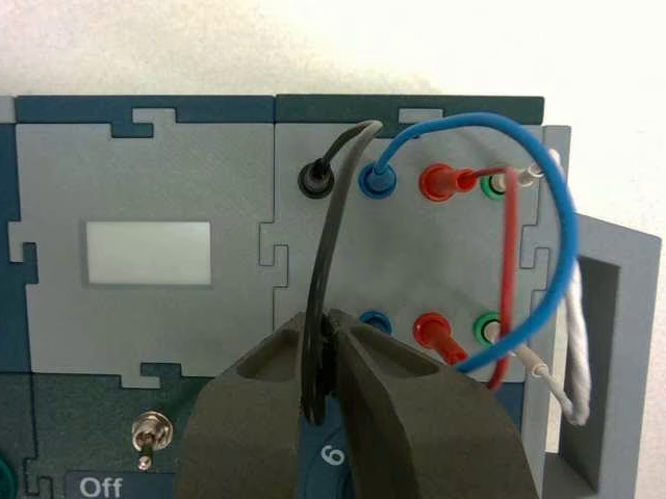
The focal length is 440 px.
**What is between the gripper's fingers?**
A black cable

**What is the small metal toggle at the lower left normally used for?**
Switching something on or off

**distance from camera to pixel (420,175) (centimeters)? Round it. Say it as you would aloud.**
seventeen centimetres

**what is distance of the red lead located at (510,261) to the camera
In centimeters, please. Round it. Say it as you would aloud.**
seventeen centimetres

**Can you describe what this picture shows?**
A dark gripper reaches over a grey and dark blue-green puzzle-patterned panel with coloured sockets, with black, blue, red and white leads and a metal toggle switch, on a pale surface.

